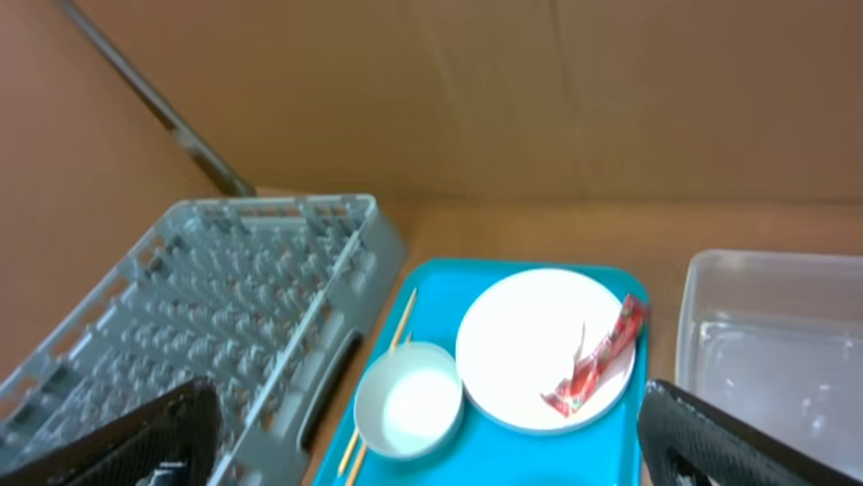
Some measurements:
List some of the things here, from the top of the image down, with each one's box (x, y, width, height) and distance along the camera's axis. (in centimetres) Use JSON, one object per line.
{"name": "gray dish rack", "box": [0, 196, 405, 289], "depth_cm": 65.2}
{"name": "clear plastic bin", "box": [676, 250, 187, 229], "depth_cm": 40.1}
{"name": "blue tray", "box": [314, 259, 333, 227], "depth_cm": 39.1}
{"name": "white plate", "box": [456, 269, 179, 164], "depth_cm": 49.6}
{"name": "red candy wrapper", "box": [542, 294, 108, 123], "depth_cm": 42.4}
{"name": "white bowl", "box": [353, 343, 110, 116], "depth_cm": 49.3}

